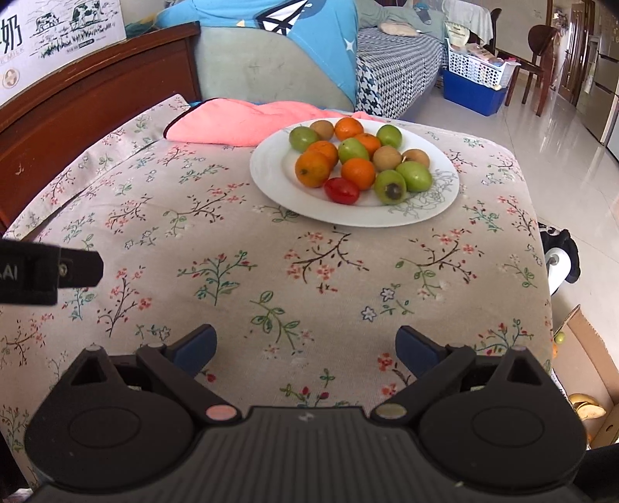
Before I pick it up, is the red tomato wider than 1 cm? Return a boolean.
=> True
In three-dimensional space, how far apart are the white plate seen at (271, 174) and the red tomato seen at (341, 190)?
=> Around 7.2 cm
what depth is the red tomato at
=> Around 22.3 cm
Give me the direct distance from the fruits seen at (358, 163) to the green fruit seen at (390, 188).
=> Around 3.9 cm
